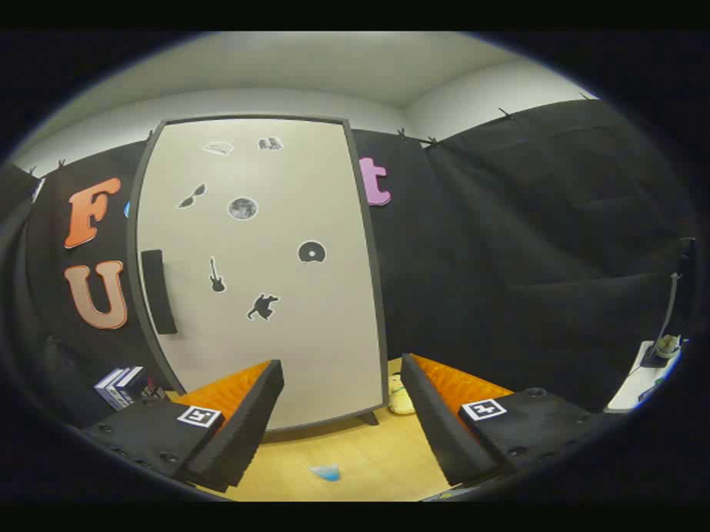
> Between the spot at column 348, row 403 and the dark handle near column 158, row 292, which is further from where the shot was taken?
the spot at column 348, row 403
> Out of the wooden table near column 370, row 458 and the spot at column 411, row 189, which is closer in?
the wooden table near column 370, row 458
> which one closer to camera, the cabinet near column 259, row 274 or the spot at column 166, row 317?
the spot at column 166, row 317
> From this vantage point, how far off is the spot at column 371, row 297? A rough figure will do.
43 centimeters
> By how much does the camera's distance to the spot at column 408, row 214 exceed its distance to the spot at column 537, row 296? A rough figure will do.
31 centimeters
